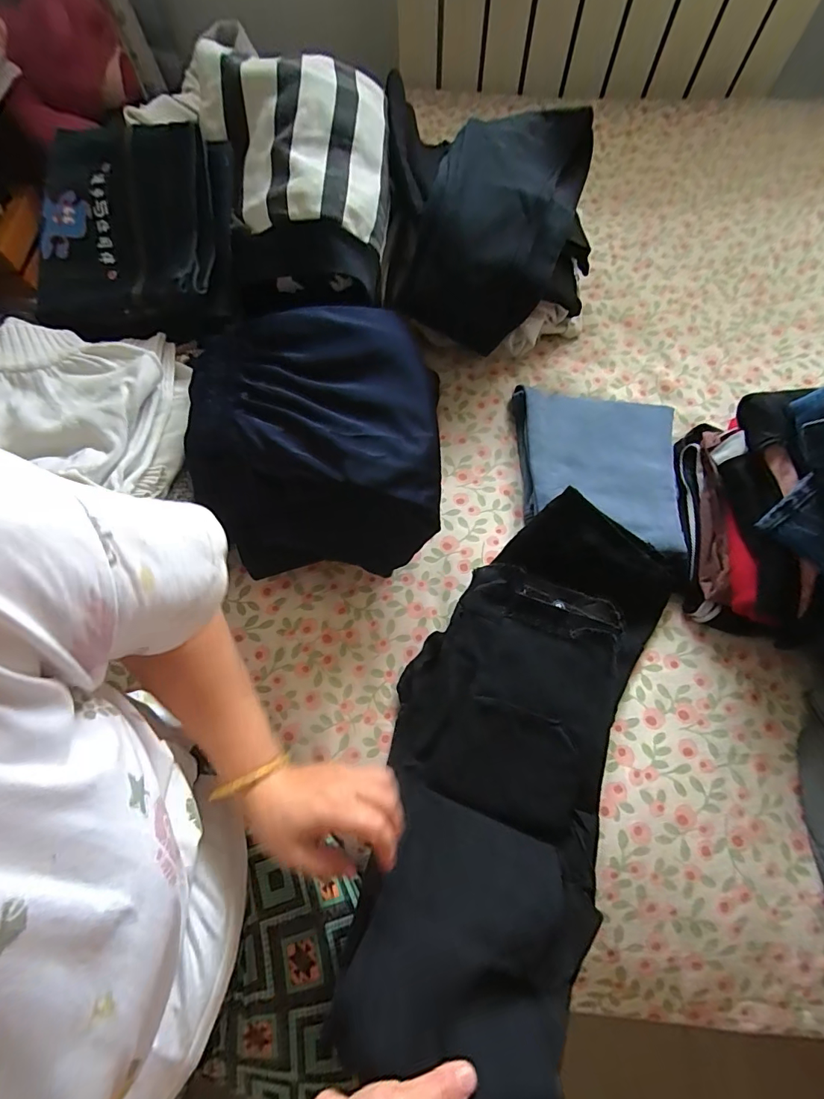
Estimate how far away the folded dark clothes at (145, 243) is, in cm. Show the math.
Edges: (120, 116), (118, 340)
Real span: about 26.5 cm
Span in pixels = sqrt((120 - 118)^2 + (340 - 116)^2) = 224 px
Focal length: about 450 px
Depth = focal length * real span / span in pixels = 450 * 26.5 / 224 = 53.2 cm
